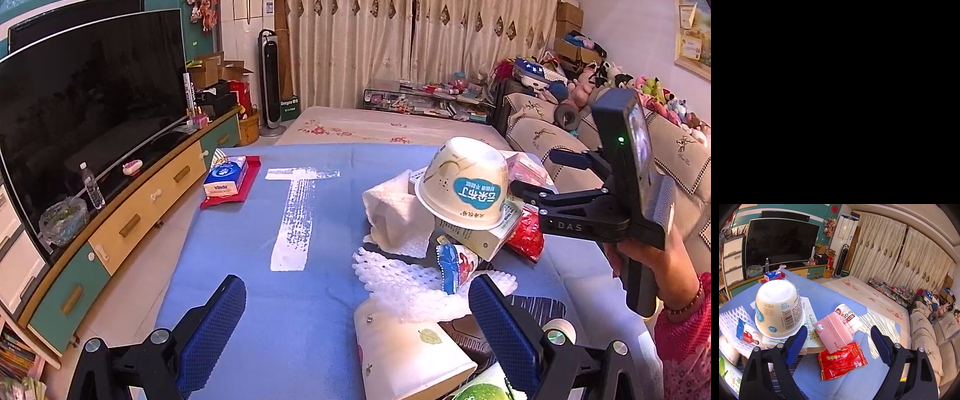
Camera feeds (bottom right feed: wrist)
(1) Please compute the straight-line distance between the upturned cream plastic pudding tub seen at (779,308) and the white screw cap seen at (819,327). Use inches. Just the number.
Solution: 2.3
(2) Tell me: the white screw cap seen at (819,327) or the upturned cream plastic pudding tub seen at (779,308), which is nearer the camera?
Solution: upturned cream plastic pudding tub
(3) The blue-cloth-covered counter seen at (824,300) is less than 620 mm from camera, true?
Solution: yes
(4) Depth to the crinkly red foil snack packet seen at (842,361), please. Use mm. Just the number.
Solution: 170
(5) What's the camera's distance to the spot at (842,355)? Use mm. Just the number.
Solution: 182
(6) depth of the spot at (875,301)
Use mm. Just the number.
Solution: 1641
